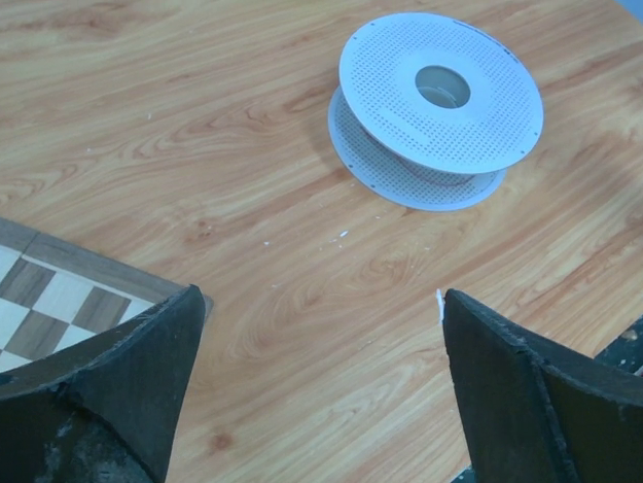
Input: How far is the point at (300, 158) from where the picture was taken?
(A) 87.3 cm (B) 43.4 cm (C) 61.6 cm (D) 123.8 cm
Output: B
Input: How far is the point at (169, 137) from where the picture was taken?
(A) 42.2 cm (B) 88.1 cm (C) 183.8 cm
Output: A
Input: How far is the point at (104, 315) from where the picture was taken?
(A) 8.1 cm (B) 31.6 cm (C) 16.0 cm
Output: B
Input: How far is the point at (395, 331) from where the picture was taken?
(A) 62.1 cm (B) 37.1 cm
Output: B
